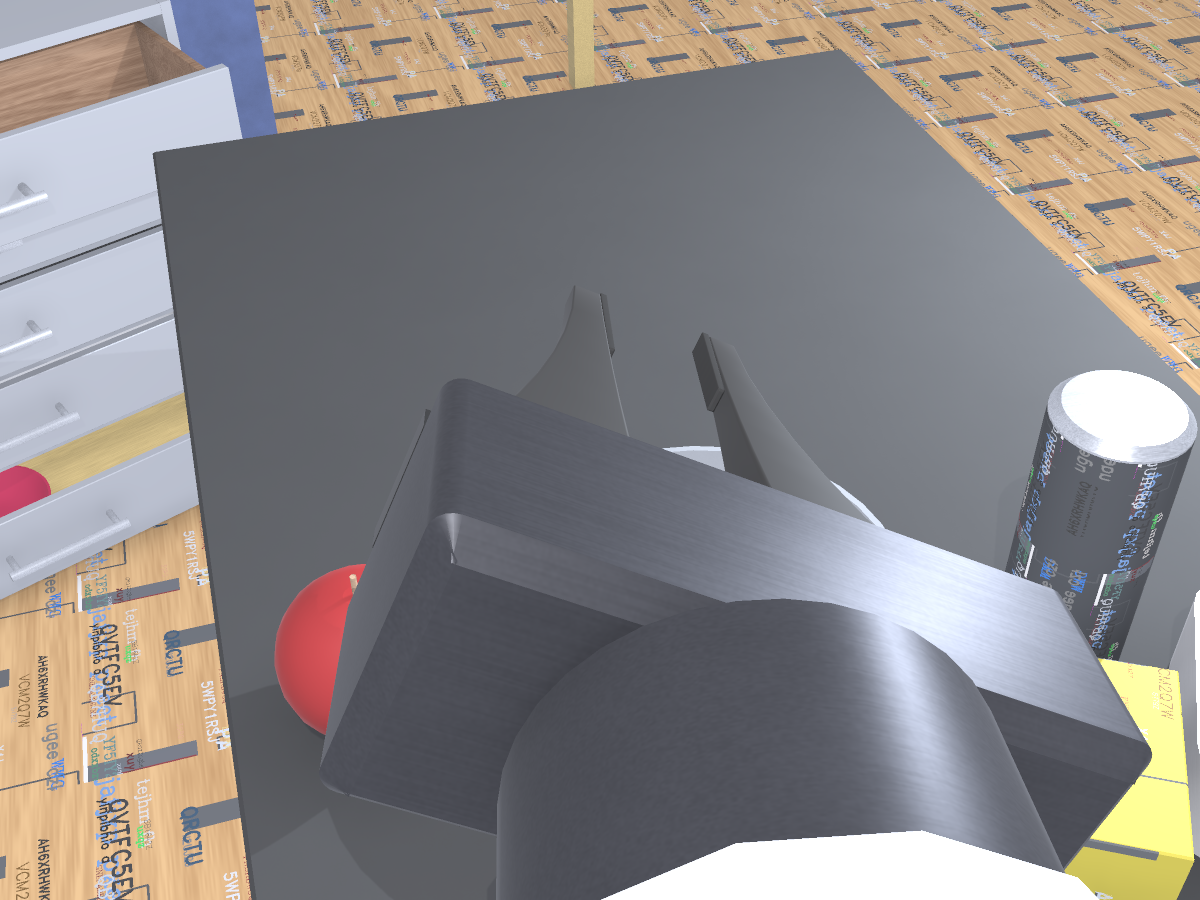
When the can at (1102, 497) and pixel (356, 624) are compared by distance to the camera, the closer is pixel (356, 624).
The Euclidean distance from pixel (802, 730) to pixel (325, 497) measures 56 cm.
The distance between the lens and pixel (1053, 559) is 54 cm.
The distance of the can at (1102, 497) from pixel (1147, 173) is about 197 cm.
